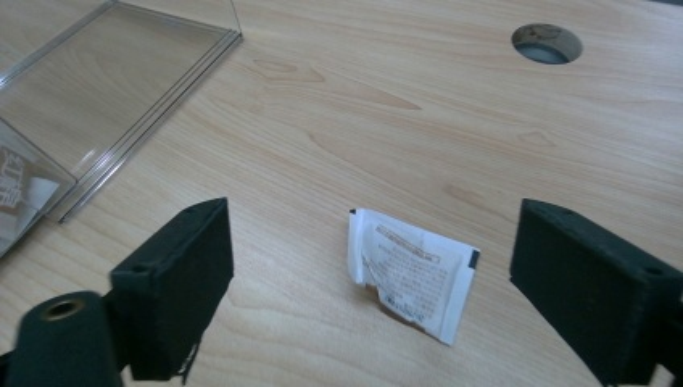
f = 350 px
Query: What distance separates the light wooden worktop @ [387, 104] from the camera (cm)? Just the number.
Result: 23.6
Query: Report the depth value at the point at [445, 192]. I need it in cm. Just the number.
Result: 19.7
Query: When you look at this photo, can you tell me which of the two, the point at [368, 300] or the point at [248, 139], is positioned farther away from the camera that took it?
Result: point at [248, 139]
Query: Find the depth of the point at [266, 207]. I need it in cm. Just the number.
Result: 19.9
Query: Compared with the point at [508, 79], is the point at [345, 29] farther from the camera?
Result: yes
